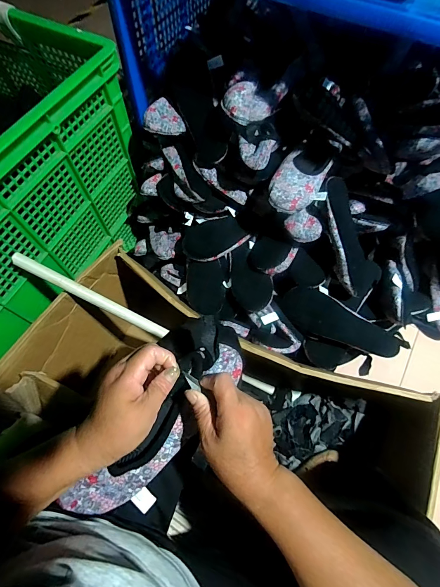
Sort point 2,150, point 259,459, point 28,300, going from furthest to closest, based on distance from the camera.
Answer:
point 28,300
point 2,150
point 259,459

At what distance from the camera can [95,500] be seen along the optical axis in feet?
1.16

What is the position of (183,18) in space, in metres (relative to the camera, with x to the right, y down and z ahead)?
(-0.089, -0.678, 0.766)

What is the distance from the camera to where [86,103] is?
0.61 m

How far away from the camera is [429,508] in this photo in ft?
1.60

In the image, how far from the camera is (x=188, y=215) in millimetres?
773

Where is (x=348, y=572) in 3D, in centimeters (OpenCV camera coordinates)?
(11.2, 24.2, 27.6)

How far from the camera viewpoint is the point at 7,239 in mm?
581

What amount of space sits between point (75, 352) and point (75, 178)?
0.39m

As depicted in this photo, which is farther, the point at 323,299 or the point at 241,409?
the point at 323,299

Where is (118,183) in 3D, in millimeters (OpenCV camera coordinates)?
(-262, -284, 806)

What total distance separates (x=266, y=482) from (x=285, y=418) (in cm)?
49.2

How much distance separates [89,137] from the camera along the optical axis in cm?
65.7

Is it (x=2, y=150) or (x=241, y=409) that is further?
(x=2, y=150)

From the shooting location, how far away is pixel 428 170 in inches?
29.52

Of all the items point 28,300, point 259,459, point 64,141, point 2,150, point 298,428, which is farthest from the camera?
point 298,428

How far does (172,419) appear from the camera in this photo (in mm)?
370

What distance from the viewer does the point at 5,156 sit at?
1.657ft

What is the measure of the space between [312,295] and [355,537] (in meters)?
0.47

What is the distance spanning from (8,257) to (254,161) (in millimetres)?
513

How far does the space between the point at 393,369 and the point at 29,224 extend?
97.1 cm

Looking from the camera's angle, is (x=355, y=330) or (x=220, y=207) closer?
(x=355, y=330)

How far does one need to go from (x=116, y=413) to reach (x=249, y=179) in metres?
0.58
